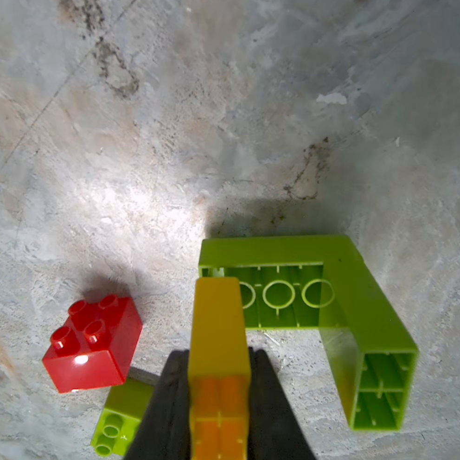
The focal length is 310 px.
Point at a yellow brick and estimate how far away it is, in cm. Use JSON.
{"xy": [218, 351], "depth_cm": 8.0}
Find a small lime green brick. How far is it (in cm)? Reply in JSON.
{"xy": [128, 397], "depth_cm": 17.1}
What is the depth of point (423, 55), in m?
0.12
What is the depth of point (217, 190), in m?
0.14
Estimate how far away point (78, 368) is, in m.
0.14
